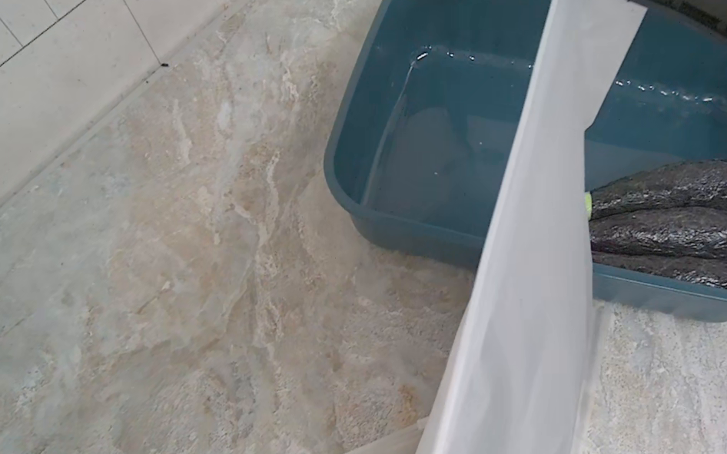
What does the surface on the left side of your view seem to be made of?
It seems to be made of stone, or something patterned to look like marble.

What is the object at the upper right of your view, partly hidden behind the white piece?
A teal plastic bin.

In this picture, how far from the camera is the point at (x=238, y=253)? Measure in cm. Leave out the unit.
43.4

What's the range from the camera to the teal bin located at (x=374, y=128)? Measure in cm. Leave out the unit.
46.3

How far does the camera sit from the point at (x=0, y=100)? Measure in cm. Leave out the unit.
49.0

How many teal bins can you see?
You can see one teal bin.

